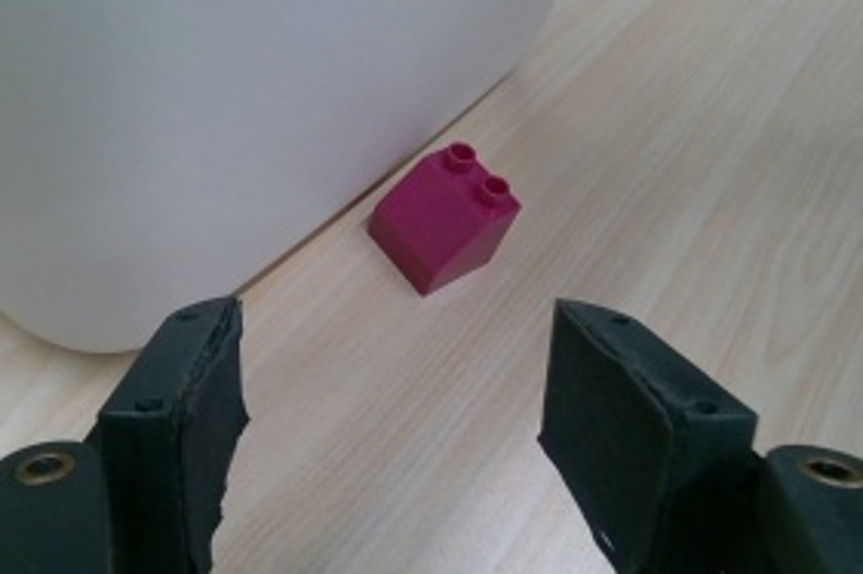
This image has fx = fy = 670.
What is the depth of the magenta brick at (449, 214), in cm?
21.3
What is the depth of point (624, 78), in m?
0.310
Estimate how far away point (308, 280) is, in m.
0.214
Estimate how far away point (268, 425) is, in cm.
18.5
